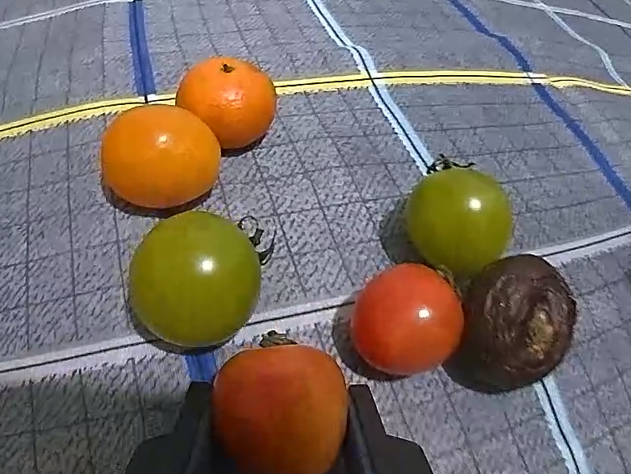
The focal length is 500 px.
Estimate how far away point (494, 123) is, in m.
0.213
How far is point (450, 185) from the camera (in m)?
0.141
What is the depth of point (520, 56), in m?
0.256
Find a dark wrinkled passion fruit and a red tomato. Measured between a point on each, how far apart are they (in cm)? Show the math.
Dark wrinkled passion fruit: at (521, 320), depth ≈ 12.5 cm
Red tomato: at (281, 418), depth ≈ 9.7 cm
Difference across the image ≈ 6.9 cm
Depth difference = 12.5 − 9.7 = 2.8 cm
Distance = √(difference across the image² + depth difference²) = √(6.9² + 2.8²) = 7.4 cm
